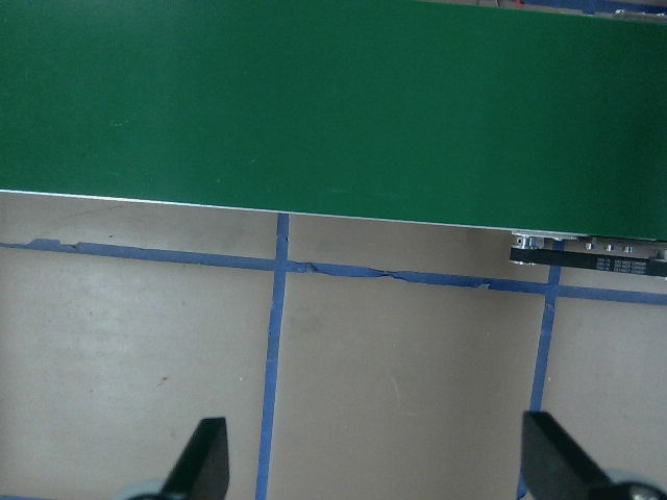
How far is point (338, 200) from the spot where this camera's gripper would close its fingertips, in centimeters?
20.5

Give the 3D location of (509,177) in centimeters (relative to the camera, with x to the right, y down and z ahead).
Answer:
(12.2, -5.1, 34.2)

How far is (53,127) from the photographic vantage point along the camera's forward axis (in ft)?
1.108

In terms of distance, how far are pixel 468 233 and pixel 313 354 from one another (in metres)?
0.173

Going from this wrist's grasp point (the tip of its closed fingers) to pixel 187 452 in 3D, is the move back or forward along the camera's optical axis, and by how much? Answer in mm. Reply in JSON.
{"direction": "back", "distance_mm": 36}

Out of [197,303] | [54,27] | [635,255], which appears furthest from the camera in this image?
[197,303]

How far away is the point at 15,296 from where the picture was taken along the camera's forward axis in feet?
1.388

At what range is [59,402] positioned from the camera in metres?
0.434

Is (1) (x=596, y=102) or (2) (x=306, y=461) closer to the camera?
(1) (x=596, y=102)

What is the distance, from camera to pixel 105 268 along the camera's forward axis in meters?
0.421

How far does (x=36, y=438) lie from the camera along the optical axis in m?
0.438

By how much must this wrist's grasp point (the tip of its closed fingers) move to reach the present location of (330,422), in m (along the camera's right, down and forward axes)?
(-0.016, 0.098, 0.278)

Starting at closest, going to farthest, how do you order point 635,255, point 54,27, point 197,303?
1. point 54,27
2. point 635,255
3. point 197,303

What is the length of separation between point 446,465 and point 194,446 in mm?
376

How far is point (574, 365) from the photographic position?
434 millimetres

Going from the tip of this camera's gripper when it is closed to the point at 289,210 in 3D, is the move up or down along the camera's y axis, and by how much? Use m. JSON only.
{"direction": "up", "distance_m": 0.085}

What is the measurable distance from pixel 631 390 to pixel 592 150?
0.236 m

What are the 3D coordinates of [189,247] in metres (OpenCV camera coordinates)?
(-0.127, -0.002, 0.419)

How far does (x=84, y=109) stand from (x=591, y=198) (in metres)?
0.361

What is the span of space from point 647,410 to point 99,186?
499 mm

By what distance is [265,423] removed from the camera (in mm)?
438

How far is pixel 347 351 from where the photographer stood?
0.431 m

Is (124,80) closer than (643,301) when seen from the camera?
Yes

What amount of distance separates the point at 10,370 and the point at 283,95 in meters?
0.346

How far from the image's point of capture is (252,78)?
335 millimetres

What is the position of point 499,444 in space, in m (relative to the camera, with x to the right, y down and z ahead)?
(0.150, 0.177, 0.442)

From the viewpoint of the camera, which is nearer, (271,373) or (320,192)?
(320,192)
